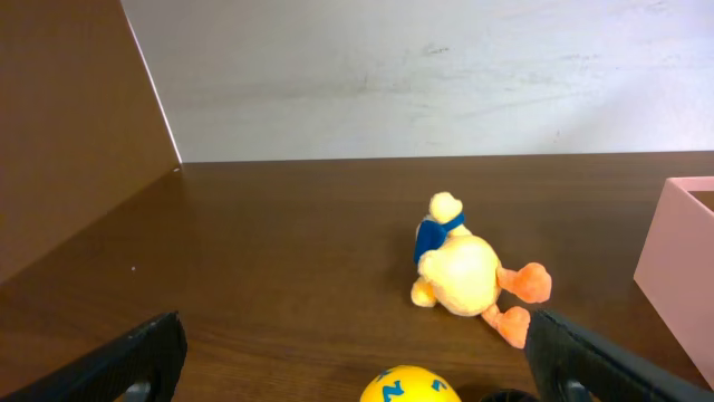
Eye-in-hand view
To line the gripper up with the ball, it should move 0.028 m to the right and 0.106 m down.
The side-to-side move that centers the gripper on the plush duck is 0.083 m to the right.
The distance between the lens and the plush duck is 0.290 m.
